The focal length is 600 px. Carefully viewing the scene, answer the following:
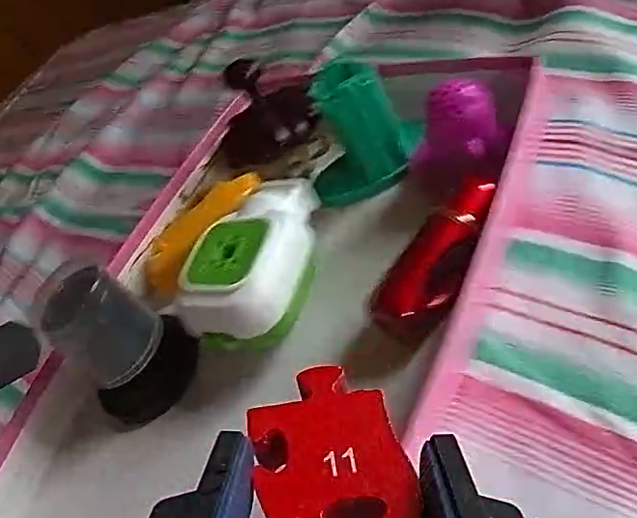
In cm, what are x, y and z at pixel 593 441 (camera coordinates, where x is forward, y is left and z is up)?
(17.2, -8.9, -5.8)

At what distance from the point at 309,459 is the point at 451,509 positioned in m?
0.035

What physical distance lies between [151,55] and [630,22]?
1.566 ft

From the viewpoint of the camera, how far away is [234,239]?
9.69 inches

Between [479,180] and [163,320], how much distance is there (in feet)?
0.513

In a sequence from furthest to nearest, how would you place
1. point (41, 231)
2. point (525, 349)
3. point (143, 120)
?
point (143, 120) → point (41, 231) → point (525, 349)

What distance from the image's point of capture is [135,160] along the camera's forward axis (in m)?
0.457

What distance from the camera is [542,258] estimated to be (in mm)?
227

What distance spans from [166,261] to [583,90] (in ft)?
0.762

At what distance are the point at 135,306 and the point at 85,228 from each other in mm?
203

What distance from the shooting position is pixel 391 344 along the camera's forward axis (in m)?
0.228

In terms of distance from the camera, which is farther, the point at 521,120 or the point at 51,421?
the point at 51,421

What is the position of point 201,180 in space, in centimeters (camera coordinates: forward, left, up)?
(34.6, 6.9, 4.7)

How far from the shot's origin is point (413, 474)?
0.113 m

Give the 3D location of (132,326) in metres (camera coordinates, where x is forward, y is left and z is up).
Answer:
(0.246, 0.080, -0.028)

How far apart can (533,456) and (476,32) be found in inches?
11.35

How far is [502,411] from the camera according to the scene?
0.193 metres

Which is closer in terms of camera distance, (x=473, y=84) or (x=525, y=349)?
(x=525, y=349)

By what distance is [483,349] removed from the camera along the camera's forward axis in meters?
0.212

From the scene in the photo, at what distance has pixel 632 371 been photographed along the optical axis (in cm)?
18.2

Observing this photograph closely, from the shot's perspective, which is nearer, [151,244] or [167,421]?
[167,421]

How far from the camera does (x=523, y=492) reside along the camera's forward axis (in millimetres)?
171

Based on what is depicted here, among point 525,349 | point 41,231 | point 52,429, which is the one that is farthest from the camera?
point 41,231
